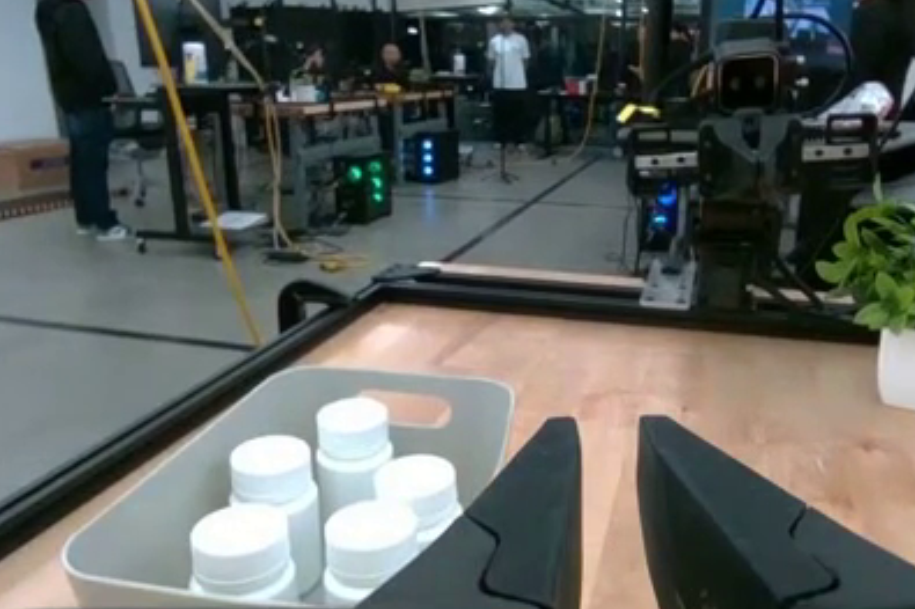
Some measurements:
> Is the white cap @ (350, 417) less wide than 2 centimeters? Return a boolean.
False
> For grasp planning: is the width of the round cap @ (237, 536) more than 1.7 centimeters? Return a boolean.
True
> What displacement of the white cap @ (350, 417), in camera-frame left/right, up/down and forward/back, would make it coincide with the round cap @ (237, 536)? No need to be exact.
Left by 2 centimeters, down by 3 centimeters and back by 10 centimeters
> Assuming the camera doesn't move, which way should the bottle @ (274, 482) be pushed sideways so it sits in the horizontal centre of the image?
Right
